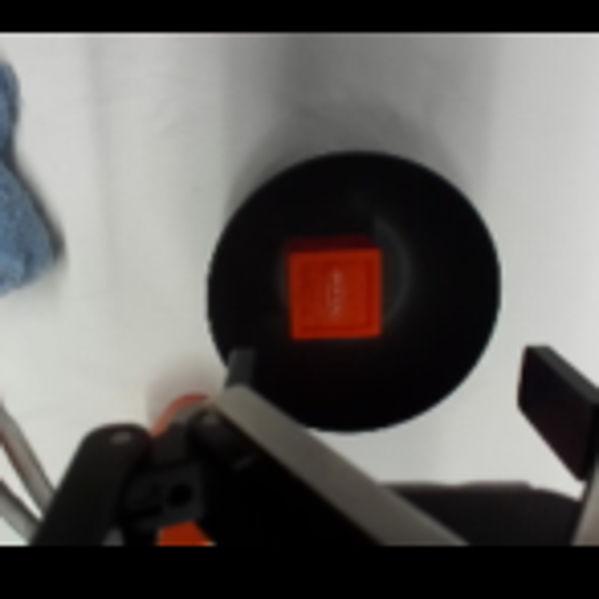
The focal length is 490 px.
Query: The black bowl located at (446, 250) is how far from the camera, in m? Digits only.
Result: 0.320
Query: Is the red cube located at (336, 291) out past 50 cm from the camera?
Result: No
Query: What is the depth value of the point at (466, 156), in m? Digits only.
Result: 0.331
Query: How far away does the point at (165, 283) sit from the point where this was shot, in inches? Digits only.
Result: 13.5
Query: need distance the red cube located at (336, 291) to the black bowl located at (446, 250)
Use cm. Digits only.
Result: 7.9
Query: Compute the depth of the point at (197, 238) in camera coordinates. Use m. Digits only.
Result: 0.336
